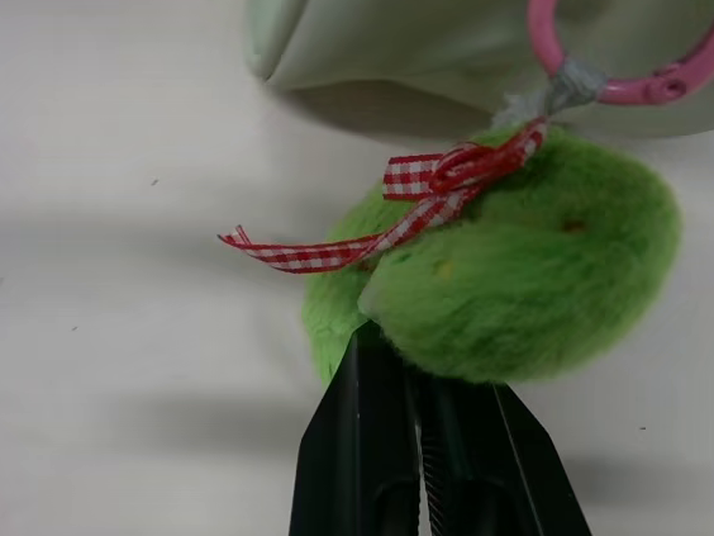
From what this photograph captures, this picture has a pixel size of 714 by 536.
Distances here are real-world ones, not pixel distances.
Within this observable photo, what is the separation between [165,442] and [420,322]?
0.071 m

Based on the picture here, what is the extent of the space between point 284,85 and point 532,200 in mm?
70

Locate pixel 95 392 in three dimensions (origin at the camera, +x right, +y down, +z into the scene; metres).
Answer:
(-0.055, 0.026, 0.104)

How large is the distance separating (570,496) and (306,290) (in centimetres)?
6.6

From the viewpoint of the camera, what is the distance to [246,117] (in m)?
0.115

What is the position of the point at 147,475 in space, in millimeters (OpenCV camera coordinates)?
(-44, 44, 104)

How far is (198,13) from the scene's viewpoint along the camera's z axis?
0.371 feet

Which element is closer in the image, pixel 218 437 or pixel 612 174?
pixel 612 174

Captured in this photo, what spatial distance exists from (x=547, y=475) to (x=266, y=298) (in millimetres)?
70

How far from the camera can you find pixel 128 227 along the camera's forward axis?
10.8 centimetres

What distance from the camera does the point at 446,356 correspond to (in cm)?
6.4

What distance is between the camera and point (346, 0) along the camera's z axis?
85mm

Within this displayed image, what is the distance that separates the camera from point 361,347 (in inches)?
2.88

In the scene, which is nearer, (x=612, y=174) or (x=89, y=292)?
(x=612, y=174)

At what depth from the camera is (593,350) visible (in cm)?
6.4

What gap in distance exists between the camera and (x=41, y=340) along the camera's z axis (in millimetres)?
103

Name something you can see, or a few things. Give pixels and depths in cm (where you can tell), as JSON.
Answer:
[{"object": "pink ring", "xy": [629, 51]}, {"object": "red gingham ribbon", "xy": [412, 222], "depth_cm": 7.1}, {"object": "green plush keychain", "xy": [527, 270], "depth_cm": 6.2}]

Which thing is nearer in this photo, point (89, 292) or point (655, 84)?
point (655, 84)
